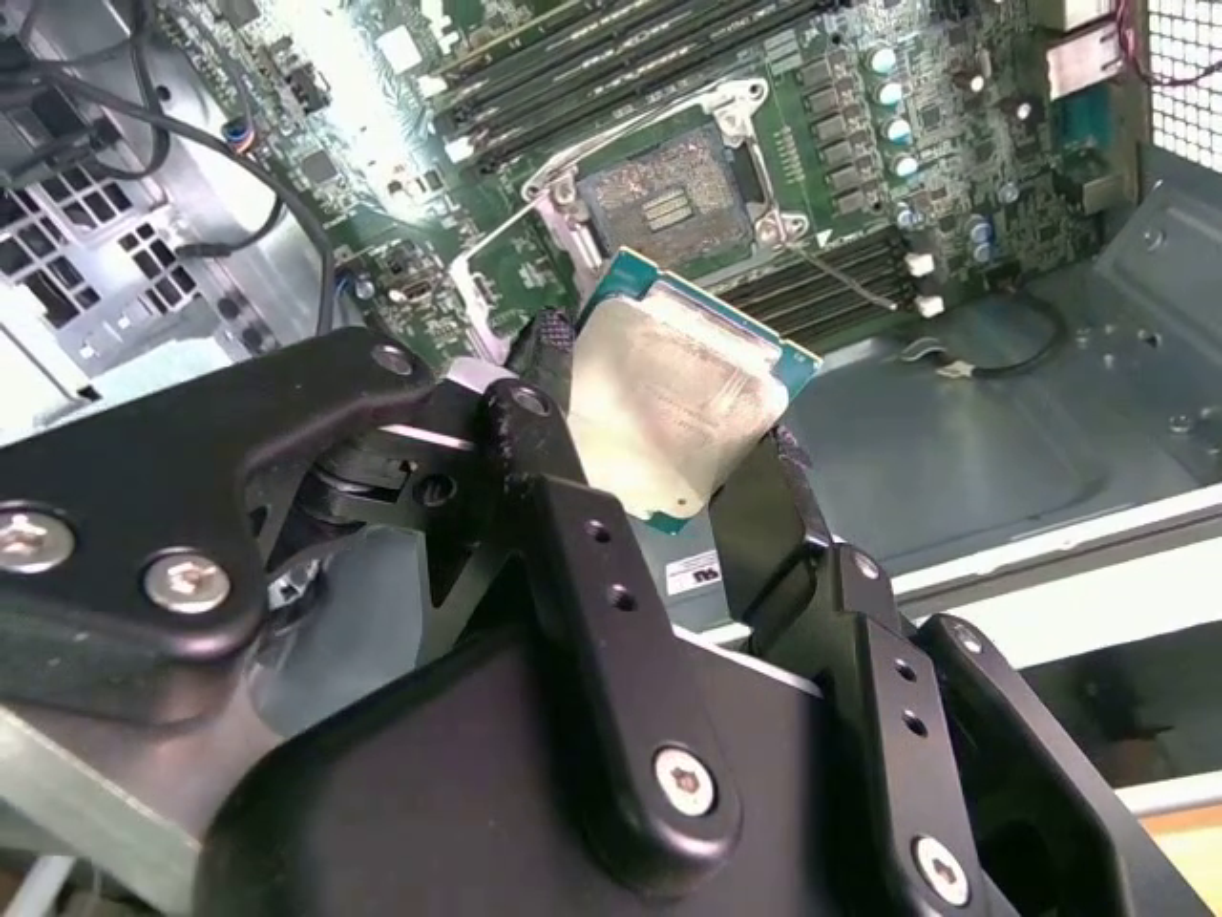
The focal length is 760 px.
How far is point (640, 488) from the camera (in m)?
0.157
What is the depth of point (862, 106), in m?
0.284
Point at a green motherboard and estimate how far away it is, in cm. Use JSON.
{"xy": [783, 151], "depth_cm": 29.5}
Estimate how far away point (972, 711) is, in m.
0.103
